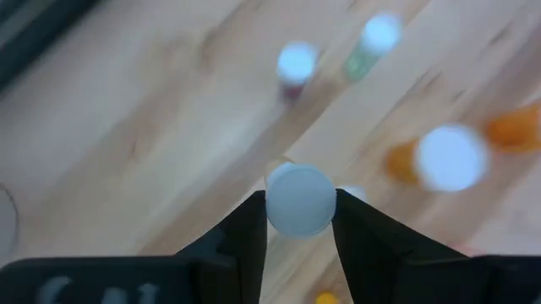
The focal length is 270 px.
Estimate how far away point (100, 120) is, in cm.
25.3
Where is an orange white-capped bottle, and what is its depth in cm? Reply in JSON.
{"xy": [511, 131], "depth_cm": 23.2}
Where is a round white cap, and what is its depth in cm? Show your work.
Pixel: (297, 58)
Edges: (278, 60), (315, 65)
Apparent size = sqrt((315 - 278)^2 + (65 - 60)^2) = 37 px
True size ≈ 2.7 cm
Depth = focal length * true size / apparent size = 270 * 2.7 / 37 = 19.7 cm
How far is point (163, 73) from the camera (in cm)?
25.9
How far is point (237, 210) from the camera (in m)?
0.086
